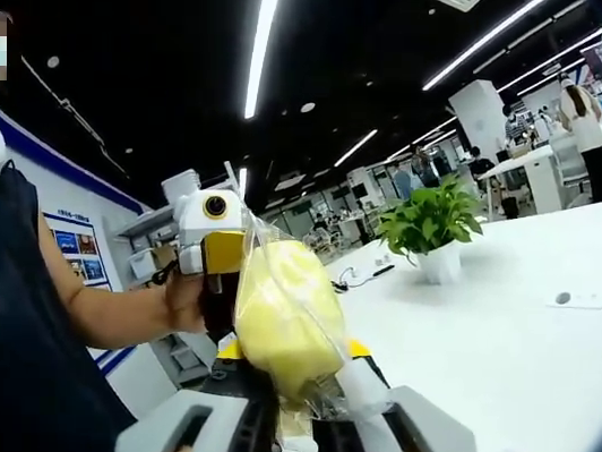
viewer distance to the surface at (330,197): 5.589 m
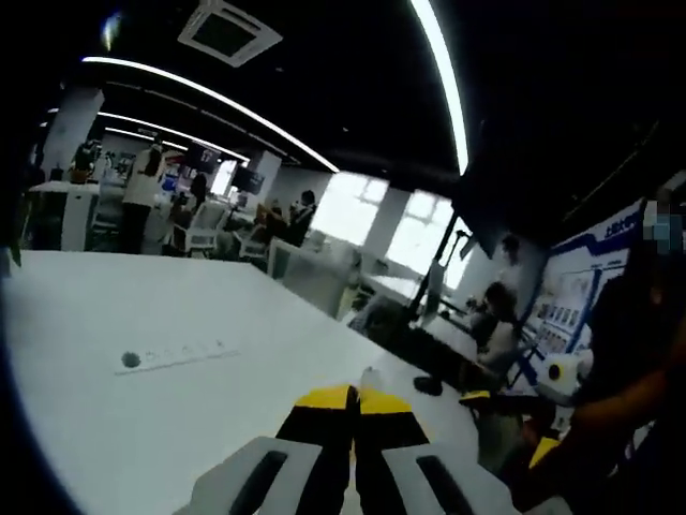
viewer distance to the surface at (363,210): 4.949 m
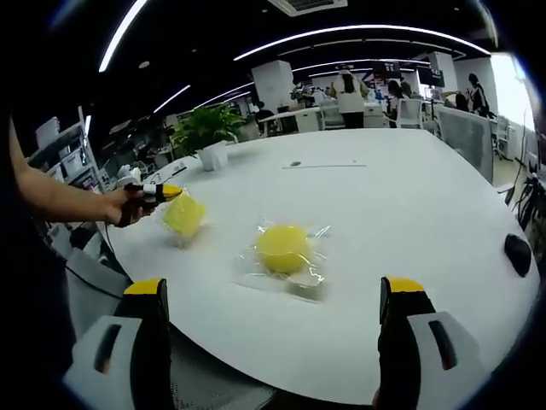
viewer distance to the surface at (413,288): 0.069 m
